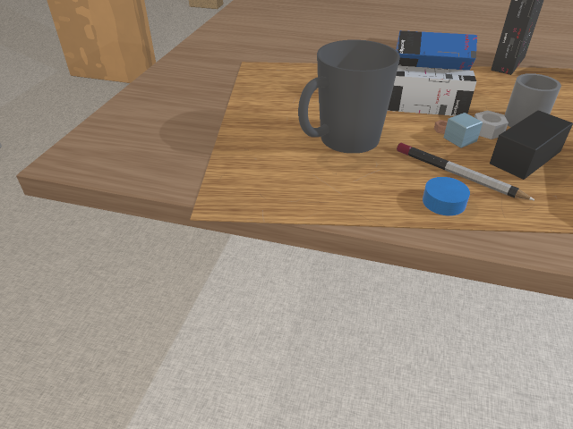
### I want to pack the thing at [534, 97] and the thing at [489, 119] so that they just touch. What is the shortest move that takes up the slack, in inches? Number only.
0.5

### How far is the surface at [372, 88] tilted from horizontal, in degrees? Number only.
85

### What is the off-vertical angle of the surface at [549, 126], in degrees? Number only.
90

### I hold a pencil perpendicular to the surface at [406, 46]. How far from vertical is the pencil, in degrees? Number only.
37

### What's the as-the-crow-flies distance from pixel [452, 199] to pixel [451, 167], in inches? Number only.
2.6

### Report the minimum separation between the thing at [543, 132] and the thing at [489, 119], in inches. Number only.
0.8

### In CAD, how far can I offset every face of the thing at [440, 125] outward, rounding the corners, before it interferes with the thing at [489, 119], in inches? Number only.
1.1

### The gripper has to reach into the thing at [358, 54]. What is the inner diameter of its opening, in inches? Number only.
3.1

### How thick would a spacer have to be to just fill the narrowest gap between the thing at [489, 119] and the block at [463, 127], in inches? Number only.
0.4

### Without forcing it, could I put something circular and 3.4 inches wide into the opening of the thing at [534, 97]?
No

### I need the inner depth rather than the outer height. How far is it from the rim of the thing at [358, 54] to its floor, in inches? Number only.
3.6

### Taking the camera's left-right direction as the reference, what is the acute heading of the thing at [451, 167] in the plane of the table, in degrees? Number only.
41

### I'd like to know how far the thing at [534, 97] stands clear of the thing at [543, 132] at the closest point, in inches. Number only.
0.6

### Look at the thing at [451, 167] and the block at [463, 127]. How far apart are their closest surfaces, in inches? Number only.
1.7

